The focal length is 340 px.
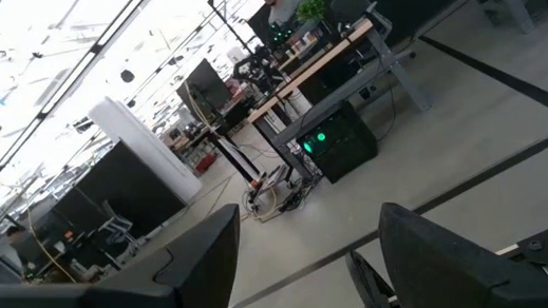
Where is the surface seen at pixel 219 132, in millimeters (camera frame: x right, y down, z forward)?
(-510, -201, 3215)

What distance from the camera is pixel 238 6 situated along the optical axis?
12.271ft

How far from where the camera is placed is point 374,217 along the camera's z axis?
2.053m

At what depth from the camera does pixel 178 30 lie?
4291 millimetres

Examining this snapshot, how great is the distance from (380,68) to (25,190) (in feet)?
15.409

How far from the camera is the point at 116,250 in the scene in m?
4.723

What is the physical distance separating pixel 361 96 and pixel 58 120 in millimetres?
3938

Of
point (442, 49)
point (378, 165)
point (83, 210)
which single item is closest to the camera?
point (378, 165)

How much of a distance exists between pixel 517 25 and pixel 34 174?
570.0 centimetres

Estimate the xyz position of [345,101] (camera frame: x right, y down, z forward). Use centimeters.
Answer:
(58.0, -42.0, 275.7)

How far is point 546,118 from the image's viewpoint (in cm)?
172.1

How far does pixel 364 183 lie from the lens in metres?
2.474

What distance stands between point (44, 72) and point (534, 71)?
16.650ft

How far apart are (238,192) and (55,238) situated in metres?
2.516

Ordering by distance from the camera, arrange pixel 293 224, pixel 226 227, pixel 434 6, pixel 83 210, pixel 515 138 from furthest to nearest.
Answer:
pixel 83 210
pixel 434 6
pixel 293 224
pixel 515 138
pixel 226 227

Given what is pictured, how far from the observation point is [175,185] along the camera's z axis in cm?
451.4

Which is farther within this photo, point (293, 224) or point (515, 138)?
point (293, 224)

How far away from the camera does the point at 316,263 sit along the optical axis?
2.088 meters

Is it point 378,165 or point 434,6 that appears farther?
point 434,6

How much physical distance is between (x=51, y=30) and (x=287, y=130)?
3277 mm

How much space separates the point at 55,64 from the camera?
4359 millimetres

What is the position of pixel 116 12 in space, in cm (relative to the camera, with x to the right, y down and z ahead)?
(-192.5, -174.0, 422.6)

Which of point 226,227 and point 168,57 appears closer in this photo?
point 226,227
